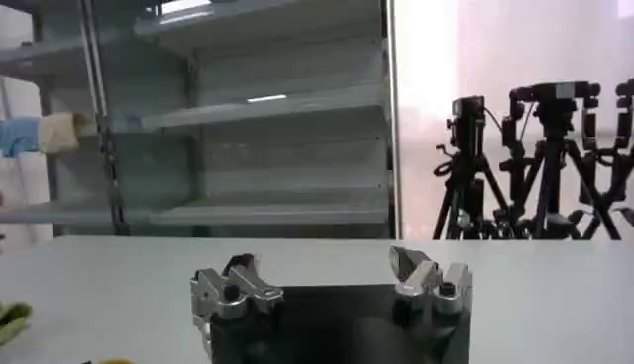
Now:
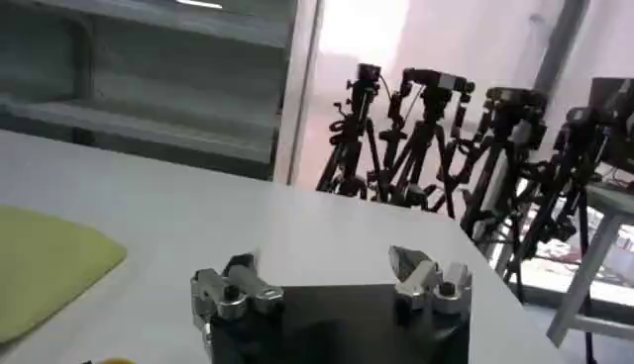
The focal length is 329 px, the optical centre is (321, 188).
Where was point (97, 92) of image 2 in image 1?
[209, 190]
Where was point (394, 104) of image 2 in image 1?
[507, 130]
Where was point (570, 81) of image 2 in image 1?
out of view
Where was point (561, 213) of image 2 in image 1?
out of view
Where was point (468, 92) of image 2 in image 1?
[593, 95]
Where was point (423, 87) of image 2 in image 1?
[535, 104]
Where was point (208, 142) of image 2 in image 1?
[319, 214]
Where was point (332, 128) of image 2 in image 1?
[437, 172]
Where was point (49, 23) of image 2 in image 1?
[170, 141]
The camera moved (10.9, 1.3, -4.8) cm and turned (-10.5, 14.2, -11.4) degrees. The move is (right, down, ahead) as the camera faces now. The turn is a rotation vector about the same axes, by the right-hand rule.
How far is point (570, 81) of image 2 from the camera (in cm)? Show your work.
In image 1: out of view, so can't triangulate
Depth by eye ≈ 149.1 cm
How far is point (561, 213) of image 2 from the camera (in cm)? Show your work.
In image 1: out of view, so can't triangulate
Depth by eye ≈ 115.7 cm
